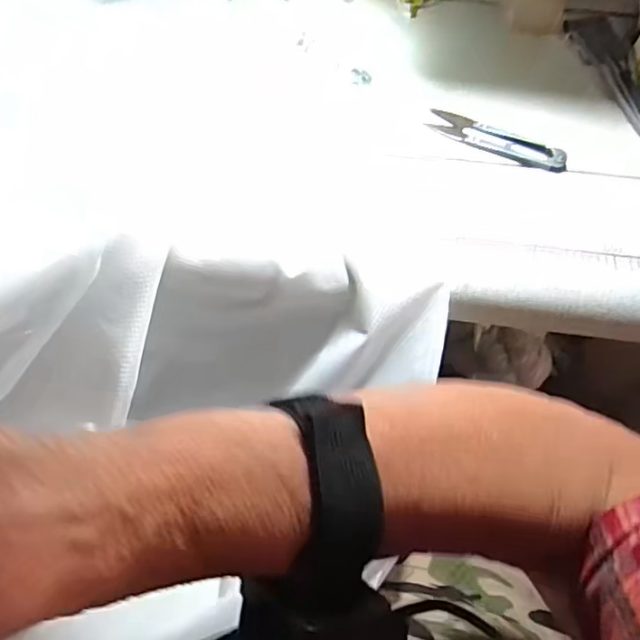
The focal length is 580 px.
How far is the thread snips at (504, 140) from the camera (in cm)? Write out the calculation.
Opposite edges: (424, 123), (565, 171)
True size ≈ 10.5 cm
Apparent size = √((565 - 424)² + (171 - 123)²) = 149 px
Distance = focal length × true size / apparent size = 580 × 10.5 / 149 = 40.9 cm
